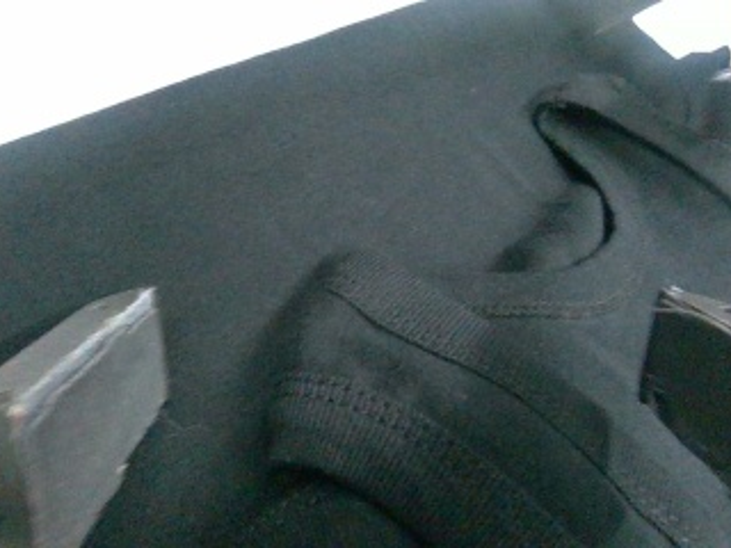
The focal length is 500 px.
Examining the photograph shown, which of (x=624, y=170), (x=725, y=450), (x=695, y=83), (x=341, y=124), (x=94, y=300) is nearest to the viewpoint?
(x=725, y=450)

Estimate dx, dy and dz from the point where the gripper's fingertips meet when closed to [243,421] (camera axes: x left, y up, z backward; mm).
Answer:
(33, -23, 12)

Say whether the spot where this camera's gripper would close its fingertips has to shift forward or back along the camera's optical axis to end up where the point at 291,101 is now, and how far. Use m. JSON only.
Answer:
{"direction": "forward", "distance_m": 0.033}

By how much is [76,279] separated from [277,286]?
0.042m

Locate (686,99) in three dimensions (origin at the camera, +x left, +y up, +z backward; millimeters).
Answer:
(-159, 87, -247)

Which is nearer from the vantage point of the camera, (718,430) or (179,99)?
(718,430)

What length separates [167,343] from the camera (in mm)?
102

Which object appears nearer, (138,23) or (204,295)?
(204,295)

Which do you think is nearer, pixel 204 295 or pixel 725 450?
pixel 725 450

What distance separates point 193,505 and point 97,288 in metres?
0.047

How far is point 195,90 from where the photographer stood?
132 millimetres

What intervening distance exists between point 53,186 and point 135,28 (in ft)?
0.198

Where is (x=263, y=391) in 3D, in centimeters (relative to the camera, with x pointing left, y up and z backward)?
(2.2, -2.5, -10.6)

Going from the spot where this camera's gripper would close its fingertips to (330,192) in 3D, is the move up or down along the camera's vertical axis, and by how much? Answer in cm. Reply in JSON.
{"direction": "up", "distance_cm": 3.0}

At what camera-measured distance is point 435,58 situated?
0.185 m

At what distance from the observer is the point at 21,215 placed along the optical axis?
10.1 centimetres

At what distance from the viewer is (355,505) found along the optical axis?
92 millimetres

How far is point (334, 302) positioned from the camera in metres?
0.113

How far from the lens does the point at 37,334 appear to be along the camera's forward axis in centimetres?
9.2

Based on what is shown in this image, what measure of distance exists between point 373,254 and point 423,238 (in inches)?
0.91

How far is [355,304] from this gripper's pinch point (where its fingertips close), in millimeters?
11

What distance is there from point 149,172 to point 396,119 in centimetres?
8.2

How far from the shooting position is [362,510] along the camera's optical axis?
91mm

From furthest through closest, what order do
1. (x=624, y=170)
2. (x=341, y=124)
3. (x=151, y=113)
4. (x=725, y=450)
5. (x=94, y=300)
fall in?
(x=624, y=170) > (x=341, y=124) > (x=151, y=113) > (x=94, y=300) > (x=725, y=450)

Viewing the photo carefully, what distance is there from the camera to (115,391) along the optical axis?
2.74 inches

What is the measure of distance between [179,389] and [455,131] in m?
0.125

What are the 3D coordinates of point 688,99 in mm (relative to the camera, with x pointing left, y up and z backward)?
(-160, 87, -247)
